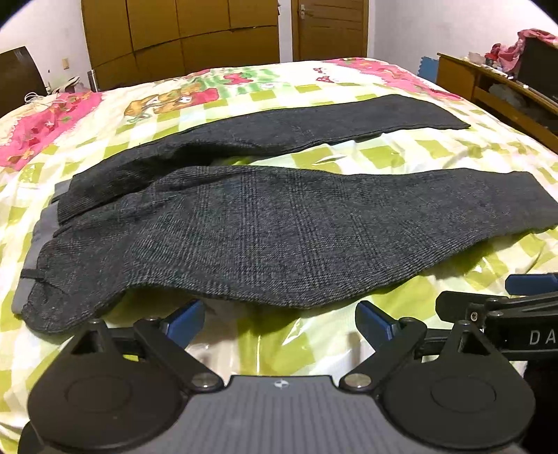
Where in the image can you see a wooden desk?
[488,83]

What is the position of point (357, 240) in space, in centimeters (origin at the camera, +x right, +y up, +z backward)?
(7.0, 0.1, -22.4)

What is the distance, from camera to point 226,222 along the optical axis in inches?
9.68

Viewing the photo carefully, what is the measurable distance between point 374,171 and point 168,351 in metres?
0.312

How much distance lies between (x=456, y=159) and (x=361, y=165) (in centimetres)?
18.0

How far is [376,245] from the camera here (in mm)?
222

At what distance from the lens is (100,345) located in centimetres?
7.0

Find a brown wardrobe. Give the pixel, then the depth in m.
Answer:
[181, 38], 1.489 m

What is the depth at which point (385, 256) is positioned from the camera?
20.9 cm

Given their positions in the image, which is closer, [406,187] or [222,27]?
[406,187]

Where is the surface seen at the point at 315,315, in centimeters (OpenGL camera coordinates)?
(2.6, -5.2, -17.7)

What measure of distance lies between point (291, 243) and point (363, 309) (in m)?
0.108

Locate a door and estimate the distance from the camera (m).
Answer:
(330, 27), 2.022 m

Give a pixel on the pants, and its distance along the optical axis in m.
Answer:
[264, 238], 0.229 m

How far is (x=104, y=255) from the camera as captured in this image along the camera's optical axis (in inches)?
8.10

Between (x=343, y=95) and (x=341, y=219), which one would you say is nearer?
(x=341, y=219)

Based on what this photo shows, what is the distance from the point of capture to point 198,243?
0.698ft

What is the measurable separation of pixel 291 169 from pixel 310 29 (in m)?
2.749

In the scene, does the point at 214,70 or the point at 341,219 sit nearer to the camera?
the point at 341,219

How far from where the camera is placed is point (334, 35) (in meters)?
2.092

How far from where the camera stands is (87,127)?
556 mm

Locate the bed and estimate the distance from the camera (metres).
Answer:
(314, 87), 0.530 metres
